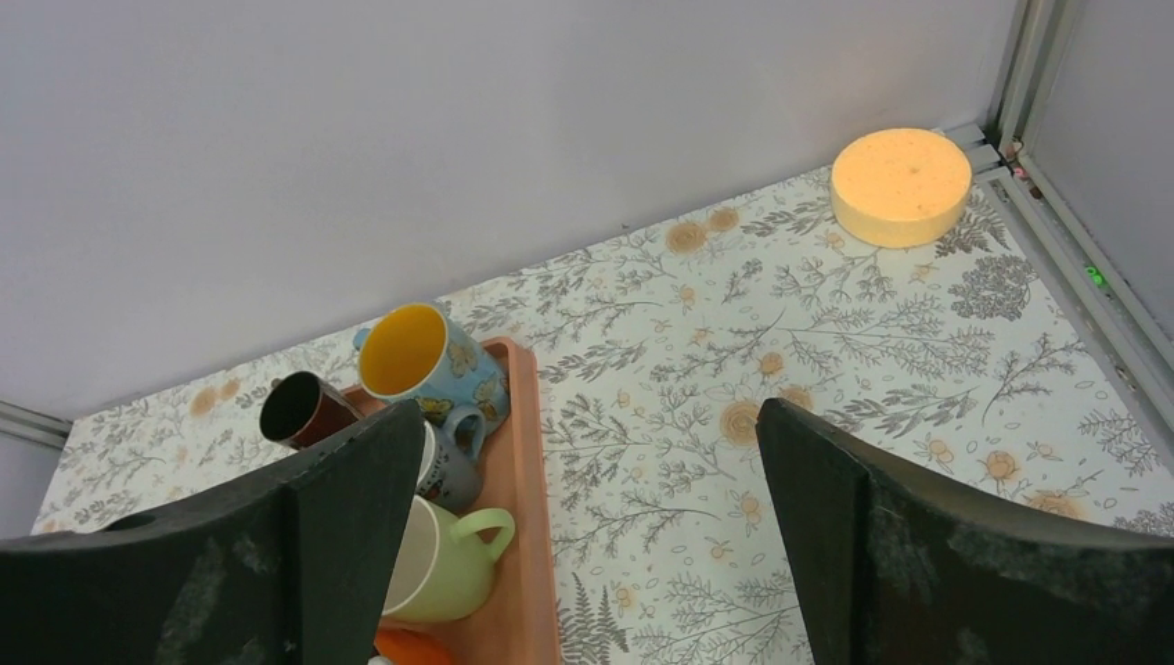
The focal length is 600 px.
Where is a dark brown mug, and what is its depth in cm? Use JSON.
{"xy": [308, 409], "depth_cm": 54.7}
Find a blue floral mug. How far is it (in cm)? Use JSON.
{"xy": [425, 347], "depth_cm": 50.7}
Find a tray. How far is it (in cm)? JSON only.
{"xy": [507, 633], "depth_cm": 45.0}
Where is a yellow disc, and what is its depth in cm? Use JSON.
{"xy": [903, 166], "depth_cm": 49.6}
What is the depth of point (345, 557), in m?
0.10
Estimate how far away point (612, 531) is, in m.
0.48
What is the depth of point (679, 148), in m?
0.54
